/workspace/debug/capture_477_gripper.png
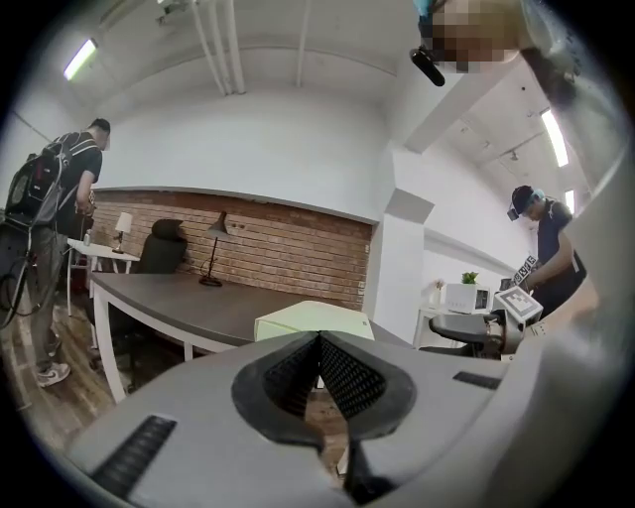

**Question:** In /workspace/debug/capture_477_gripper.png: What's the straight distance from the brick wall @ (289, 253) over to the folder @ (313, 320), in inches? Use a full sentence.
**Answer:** Taking depth into account, the brick wall @ (289, 253) and the folder @ (313, 320) are 33.2 inches apart.

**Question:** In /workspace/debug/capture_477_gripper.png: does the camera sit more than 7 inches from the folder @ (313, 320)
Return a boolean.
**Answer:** True

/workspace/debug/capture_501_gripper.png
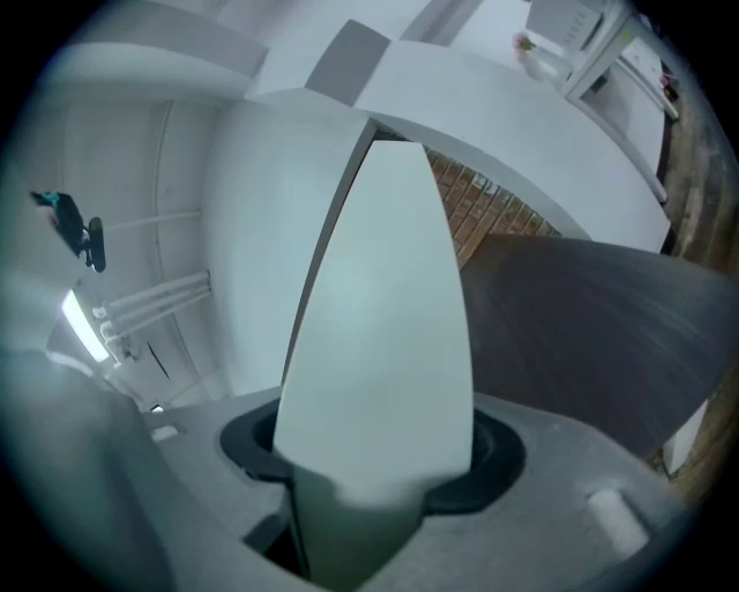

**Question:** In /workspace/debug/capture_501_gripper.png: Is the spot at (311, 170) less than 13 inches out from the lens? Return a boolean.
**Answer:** False

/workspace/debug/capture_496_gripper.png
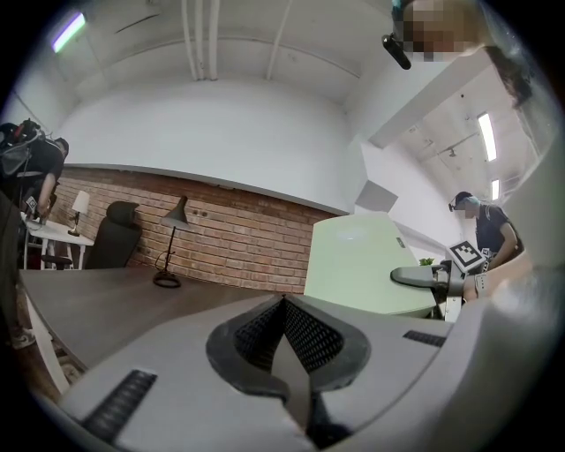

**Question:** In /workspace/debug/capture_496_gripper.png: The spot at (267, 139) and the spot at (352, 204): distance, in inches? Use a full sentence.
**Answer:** From the spot at (267, 139) to the spot at (352, 204) it is 34.1 inches.

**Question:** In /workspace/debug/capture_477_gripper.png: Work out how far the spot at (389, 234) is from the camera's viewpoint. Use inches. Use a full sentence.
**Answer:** The spot at (389, 234) sits 42.7 inches from the camera.

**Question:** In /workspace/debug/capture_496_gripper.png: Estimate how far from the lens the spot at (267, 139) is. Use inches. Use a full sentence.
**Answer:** From the lens, the spot at (267, 139) is about 38.2 inches away.

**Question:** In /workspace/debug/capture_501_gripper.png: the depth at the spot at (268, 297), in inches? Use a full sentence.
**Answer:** As far as I can tell, the spot at (268, 297) is 48.9 inches from the camera.

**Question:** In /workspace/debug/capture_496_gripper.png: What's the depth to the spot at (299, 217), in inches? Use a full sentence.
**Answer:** Measured from the camera, the spot at (299, 217) is 41.0 inches away.

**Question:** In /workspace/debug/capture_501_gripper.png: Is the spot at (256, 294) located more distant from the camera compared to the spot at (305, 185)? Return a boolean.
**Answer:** True

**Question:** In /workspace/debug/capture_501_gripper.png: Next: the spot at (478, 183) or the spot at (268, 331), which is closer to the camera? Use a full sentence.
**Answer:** Comparing how far the spot at (478, 183) and the spot at (268, 331) are from the camera, the nearer is the spot at (478, 183).

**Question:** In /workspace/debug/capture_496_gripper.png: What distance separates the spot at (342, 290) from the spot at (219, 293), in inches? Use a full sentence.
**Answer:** Measured point to point, the spot at (342, 290) and the spot at (219, 293) are 25.1 inches apart.

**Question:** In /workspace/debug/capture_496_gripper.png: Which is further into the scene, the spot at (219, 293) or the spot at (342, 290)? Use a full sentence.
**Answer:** As for the spot at (219, 293) and the spot at (342, 290), the farther away is the spot at (219, 293).

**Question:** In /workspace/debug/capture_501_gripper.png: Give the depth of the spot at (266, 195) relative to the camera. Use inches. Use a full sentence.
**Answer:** The spot at (266, 195) appears at a camera distance of 36.3 inches.

